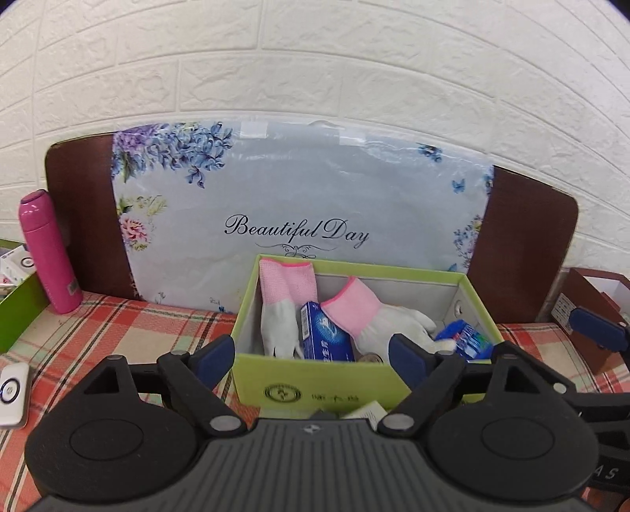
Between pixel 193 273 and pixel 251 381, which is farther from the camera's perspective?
pixel 193 273

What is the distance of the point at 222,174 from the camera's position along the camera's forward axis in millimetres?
312

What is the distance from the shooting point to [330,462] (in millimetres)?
48

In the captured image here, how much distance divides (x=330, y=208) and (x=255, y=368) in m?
0.195

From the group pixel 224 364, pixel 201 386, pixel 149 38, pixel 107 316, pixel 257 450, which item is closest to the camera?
pixel 257 450

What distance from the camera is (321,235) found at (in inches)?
13.81

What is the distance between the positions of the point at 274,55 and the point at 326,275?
0.276 meters

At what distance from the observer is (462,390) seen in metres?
0.085

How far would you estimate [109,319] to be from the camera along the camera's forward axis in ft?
1.160

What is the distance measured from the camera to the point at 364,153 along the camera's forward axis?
30.3 centimetres

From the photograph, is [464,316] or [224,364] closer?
[224,364]

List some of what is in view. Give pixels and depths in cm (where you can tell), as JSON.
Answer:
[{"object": "pink bottle", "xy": [47, 252]}, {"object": "blue packet", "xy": [468, 334], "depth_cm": 27.8}, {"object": "green box", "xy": [315, 388], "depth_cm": 25.2}, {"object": "blue carton", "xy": [325, 334], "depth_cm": 31.3}, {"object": "plaid tablecloth", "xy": [118, 327], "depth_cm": 34.4}]

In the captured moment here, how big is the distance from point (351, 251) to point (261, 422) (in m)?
0.312

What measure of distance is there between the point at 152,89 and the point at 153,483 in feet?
1.285

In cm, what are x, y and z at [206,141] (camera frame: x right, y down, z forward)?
(-11.7, -14.1, 29.4)

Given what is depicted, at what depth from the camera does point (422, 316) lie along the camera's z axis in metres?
0.330

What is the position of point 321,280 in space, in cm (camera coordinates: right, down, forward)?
(1.3, 1.7, 37.3)

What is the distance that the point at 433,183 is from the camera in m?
0.316
